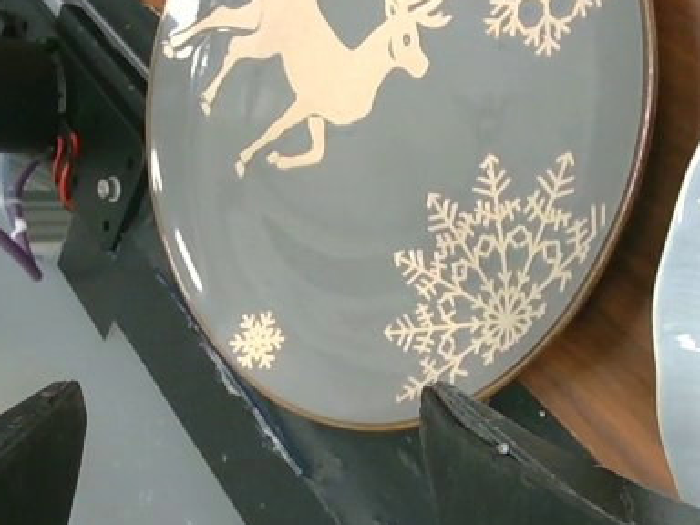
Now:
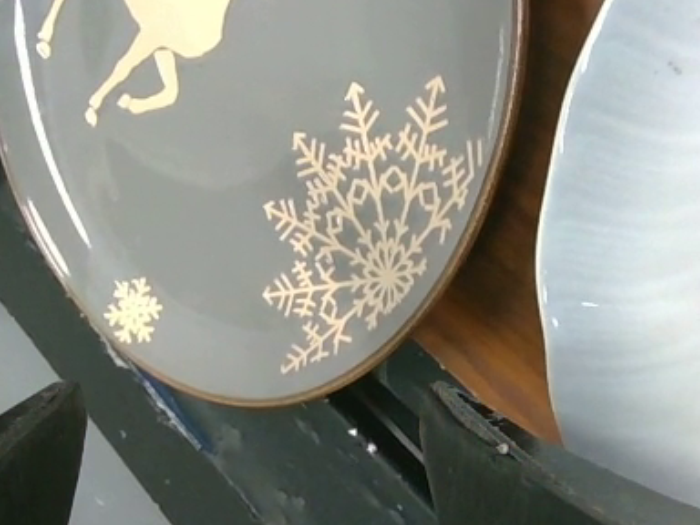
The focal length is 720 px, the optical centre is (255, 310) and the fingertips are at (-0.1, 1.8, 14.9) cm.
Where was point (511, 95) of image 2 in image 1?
[636, 168]
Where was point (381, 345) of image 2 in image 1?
[496, 378]
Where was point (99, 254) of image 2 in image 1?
[231, 287]
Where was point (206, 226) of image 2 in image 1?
[336, 269]
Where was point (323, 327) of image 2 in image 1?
[440, 362]
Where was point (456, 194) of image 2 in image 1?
[578, 249]
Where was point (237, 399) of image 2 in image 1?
[351, 423]
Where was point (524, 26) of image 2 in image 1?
[651, 113]
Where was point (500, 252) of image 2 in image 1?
[611, 309]
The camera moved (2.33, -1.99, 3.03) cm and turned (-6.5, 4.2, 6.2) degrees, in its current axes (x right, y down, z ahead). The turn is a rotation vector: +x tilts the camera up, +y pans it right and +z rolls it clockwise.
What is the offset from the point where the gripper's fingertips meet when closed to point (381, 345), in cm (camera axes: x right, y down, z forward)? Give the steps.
Same point in image 1: (496, 378)
Lens distortion: small
Without the rotation = (496, 378) rotated by (6.5, -4.2, -6.2) degrees = (440, 273)
Shift in y = 273 − 345 = -72 px
Pixels from centre = 273 − 310 = -37 px
Depth = (focal length × move down − pixels from centre × move ahead) / shift = (720 × (-1.99) − (-37) × 3.03) / (-72) = (-1432.8 − (-112.11)) / (-72) = -1320.69 / (-72) = 18.3 cm
Right of the camera = (x − centre x) × depth / focal length = (381 − 255) × 18.3 / 720 = 3.2 cm
Down from the camera = (y − centre y) × depth / focal length = (345 − 310) × 18.3 / 720 = 0.9 cm
From the fingertips = (right, down, depth) − fingertips = (3.2, 0.9, 18.3) − (-0.1, 1.8, 14.9) = (3.3, -0.9, 3.4) cm
Would the fingertips close on that exact spot? no
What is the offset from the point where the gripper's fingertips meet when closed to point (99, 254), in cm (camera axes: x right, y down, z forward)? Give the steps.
Same point in image 1: (231, 287)
Lens distortion: small
Without the rotation = (231, 287) rotated by (6.5, -4.2, -6.2) degrees = (171, 210)
Shift in x = 171 − 99 = 72 px
Pixels from centre = 171 − 255 = -84 px
Depth = (focal length × move right − pixels from centre × move ahead) / shift = (720 × 2.33 − (-84) × 3.03) / 72 = (1677.6 − (-254.52)) / 72 = 1932.12 / 72 = 26.8 cm
Right of the camera = (x − centre x) × depth / focal length = (99 − 255) × 26.8 / 720 = -5.8 cm
Down from the camera = (y − centre y) × depth / focal length = (254 − 310) × 26.8 / 720 = -2.1 cm
From the fingertips = (right, down, depth) − fingertips = (-5.8, -2.1, 26.8) − (-0.1, 1.8, 14.9) = (-5.7, -3.9, 11.9) cm
Would the fingertips close on that exact spot? no
